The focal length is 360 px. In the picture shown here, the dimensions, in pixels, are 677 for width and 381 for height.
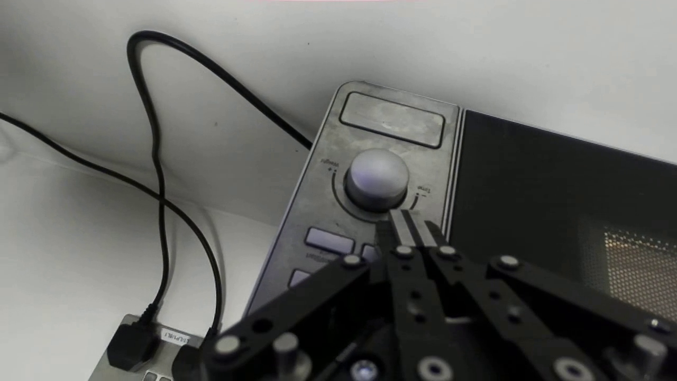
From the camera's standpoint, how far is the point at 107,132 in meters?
0.415

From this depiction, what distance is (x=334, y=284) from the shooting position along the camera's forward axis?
0.107m

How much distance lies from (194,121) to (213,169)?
0.258ft

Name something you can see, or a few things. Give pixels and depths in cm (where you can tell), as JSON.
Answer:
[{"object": "round knob", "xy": [378, 177], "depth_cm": 17.9}, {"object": "mesh", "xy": [642, 275]}]

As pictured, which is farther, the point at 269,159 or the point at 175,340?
the point at 175,340

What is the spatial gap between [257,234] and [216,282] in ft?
0.269

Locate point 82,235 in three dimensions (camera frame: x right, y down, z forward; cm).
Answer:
(-34.0, 6.2, 49.1)

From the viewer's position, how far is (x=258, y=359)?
0.269 feet

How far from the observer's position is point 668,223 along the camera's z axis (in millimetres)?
193

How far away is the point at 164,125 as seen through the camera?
14.58 inches

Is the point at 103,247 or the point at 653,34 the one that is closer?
the point at 653,34

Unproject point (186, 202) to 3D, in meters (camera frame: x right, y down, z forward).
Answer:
(-0.208, 0.018, 0.515)

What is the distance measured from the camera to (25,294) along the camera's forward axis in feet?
1.501

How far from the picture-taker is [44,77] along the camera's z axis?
359mm

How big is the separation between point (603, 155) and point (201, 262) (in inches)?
17.39

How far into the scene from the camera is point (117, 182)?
52.1cm

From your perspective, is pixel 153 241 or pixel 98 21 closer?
pixel 98 21

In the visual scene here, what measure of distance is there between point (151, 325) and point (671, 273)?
0.483 metres
